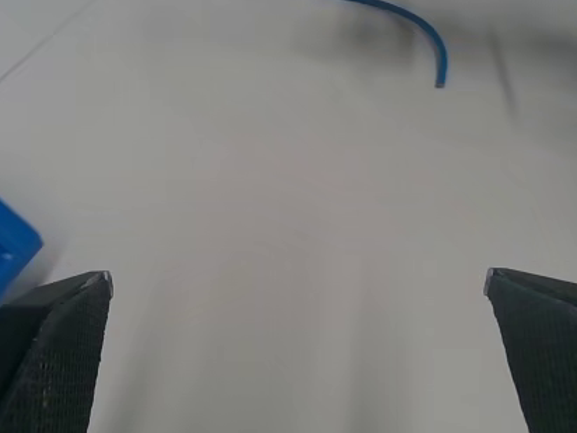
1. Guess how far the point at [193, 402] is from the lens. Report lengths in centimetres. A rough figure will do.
Around 19 cm.
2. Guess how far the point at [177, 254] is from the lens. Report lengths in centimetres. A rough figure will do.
Around 24 cm.
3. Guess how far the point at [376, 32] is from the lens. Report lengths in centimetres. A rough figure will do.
Around 40 cm.
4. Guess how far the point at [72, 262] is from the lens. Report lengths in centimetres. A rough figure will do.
Around 24 cm.
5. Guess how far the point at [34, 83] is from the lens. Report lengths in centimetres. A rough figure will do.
Around 36 cm.
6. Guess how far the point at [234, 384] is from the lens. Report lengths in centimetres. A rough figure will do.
Around 20 cm.
